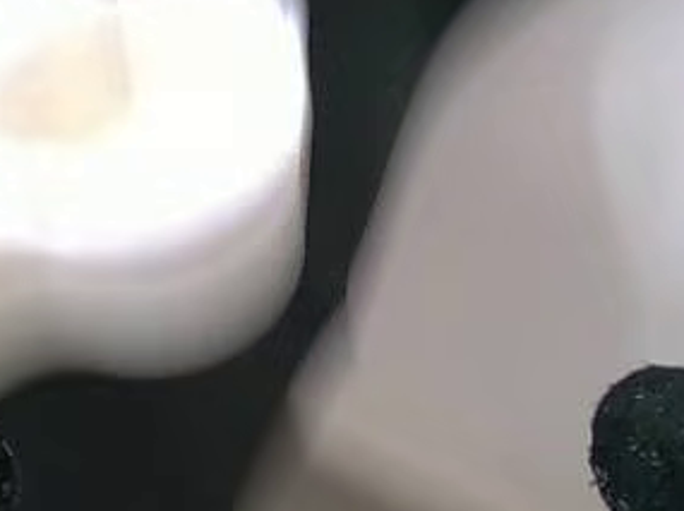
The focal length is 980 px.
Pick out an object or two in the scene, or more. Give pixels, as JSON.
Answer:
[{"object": "corner socket", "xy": [116, 51]}]

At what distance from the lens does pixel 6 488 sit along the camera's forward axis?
95mm

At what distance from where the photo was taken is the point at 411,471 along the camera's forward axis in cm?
83.1

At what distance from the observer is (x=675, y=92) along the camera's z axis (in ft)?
1.343

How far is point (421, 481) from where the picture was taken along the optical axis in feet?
2.726

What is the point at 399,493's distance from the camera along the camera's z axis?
2.705ft
